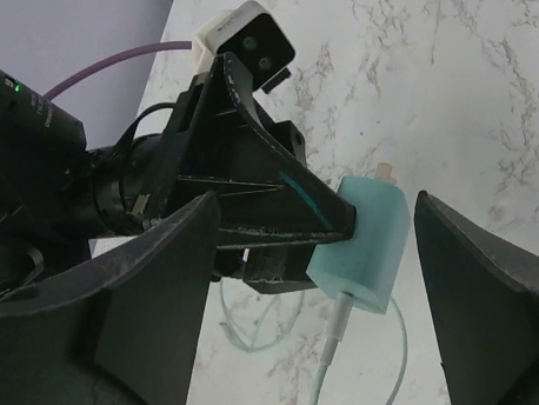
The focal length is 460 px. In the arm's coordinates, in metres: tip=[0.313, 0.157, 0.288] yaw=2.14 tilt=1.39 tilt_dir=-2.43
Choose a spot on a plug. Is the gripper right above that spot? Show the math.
Plug: at (365, 228)
Where the gripper would land: (369, 228)
Error right in the image ≈ -0.001 m
Error up in the image ≈ 0.000 m
Image right, in the arm's axes = (cos(yaw), sin(yaw)) = (cos(2.14), sin(2.14)) = (-0.539, 0.842)
Image up, in the arm's axes = (-sin(yaw), cos(yaw)) = (-0.842, -0.539)
Move = error right × image right + error up × image up = -0.001 × (-0.539, 0.842) + 0.000 × (-0.842, -0.539) = (0.001, -0.001) m
Goal = tip + move = (0.313, 0.157) + (0.001, -0.001) = (0.314, 0.156) m
Distance to move = √(0.001² + (-0.001)²) = 0.001 m
Lined up (within 0.02 m)? 0.001 < 0.02, so yes
